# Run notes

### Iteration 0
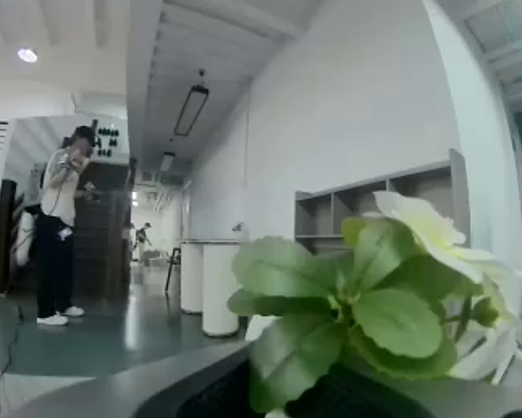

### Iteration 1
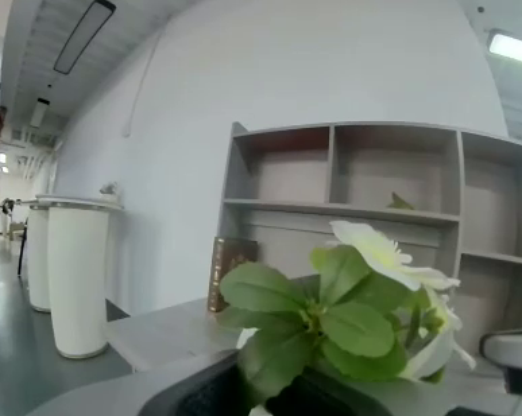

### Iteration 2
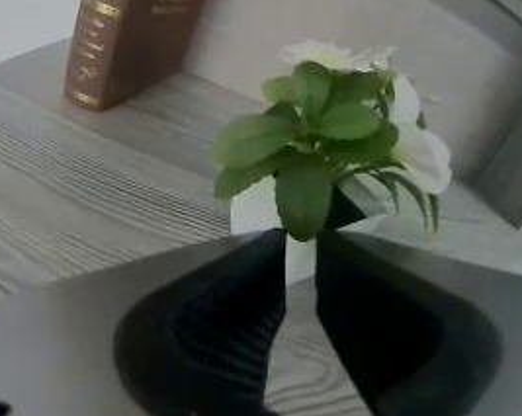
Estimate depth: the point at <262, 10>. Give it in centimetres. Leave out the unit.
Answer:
29.6
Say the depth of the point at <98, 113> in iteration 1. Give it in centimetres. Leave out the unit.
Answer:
179.5
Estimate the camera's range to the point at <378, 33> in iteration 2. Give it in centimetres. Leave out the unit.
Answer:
30.9
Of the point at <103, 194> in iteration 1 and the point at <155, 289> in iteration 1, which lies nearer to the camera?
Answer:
point at <155, 289> in iteration 1
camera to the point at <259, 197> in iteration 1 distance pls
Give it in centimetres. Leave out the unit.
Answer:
72.0
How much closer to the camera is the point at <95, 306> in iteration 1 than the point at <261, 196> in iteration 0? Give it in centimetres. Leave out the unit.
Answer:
138.7
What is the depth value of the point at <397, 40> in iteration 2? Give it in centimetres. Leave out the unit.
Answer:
31.3
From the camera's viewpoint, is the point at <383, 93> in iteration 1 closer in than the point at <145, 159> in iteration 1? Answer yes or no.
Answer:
Yes
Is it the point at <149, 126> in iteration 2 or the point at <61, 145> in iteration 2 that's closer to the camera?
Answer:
point at <61, 145> in iteration 2
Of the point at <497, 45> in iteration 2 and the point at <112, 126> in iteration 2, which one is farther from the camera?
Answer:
point at <497, 45> in iteration 2
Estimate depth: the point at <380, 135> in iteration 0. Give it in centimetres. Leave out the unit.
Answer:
105.1
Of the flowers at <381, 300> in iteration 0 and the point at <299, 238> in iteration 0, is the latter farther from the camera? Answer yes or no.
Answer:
Yes
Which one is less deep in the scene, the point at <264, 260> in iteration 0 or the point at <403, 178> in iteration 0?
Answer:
point at <264, 260> in iteration 0
